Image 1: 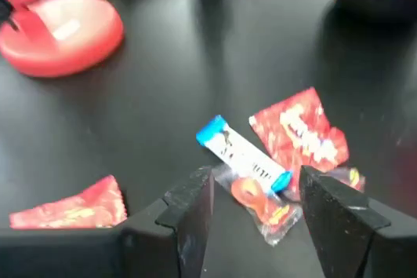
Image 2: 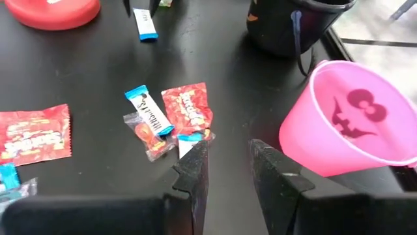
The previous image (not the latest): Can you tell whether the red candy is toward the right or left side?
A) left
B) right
B) right
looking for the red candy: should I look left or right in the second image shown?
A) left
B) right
A) left
